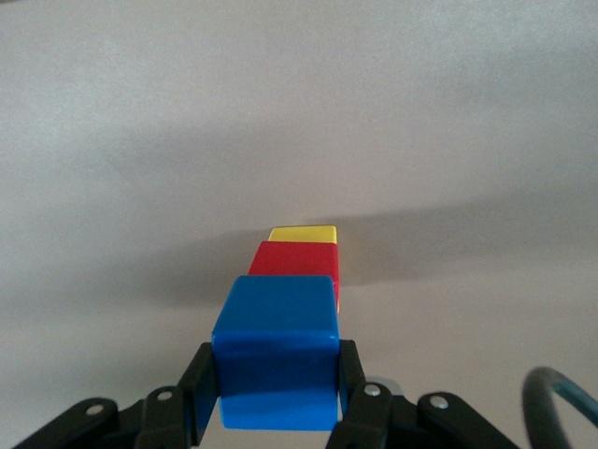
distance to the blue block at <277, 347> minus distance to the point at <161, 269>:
-17 cm
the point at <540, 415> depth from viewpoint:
25 cm
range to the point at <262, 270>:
20 cm
